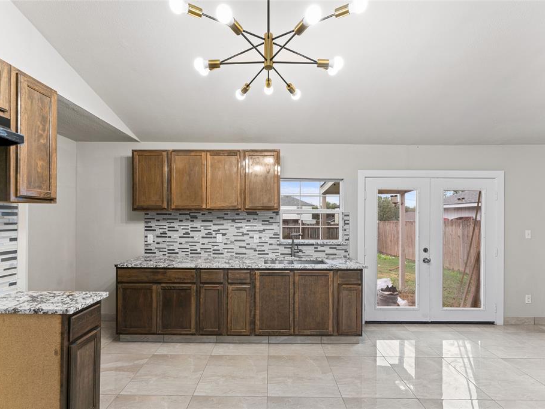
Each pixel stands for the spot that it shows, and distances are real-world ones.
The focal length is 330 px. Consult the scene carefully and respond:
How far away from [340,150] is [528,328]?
3.31m

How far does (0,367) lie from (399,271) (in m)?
4.11

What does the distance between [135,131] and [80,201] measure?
1.23 meters

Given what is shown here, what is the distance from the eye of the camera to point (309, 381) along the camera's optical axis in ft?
9.26

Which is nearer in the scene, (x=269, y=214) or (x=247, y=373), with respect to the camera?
(x=247, y=373)

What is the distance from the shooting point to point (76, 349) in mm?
1948

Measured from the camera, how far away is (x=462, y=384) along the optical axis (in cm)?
278

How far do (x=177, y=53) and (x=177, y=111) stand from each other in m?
0.89

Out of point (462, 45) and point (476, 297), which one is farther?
point (476, 297)

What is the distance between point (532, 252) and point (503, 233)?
0.47m

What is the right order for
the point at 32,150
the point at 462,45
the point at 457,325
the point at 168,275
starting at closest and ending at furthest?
the point at 32,150 → the point at 462,45 → the point at 168,275 → the point at 457,325

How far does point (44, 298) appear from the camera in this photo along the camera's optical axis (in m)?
2.14

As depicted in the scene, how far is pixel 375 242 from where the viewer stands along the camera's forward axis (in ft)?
14.4

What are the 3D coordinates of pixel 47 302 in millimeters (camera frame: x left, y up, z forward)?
(1396, -607, 2038)

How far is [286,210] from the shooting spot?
4375mm

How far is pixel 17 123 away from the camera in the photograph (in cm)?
201

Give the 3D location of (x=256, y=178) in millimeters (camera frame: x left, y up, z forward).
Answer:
(194, 314, 3966)

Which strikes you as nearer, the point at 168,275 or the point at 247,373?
the point at 247,373

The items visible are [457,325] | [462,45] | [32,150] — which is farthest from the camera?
[457,325]

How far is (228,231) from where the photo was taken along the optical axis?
14.2ft

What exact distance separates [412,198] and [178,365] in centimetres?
346

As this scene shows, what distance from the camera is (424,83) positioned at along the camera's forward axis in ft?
10.3

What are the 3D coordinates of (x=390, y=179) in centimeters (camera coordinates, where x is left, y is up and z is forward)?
(-157, 34, 440)
